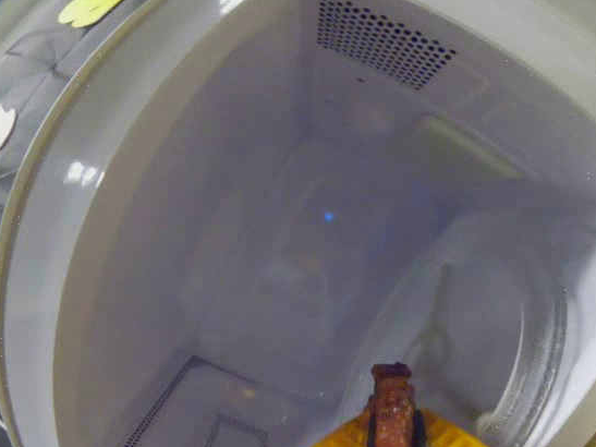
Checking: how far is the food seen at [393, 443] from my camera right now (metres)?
Close to 0.087 m.
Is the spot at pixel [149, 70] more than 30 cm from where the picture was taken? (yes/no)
No
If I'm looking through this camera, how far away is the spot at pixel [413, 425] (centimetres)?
About 9.8 cm from the camera.
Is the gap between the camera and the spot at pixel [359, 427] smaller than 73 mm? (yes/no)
No
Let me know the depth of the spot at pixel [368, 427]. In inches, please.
4.0 in from the camera.
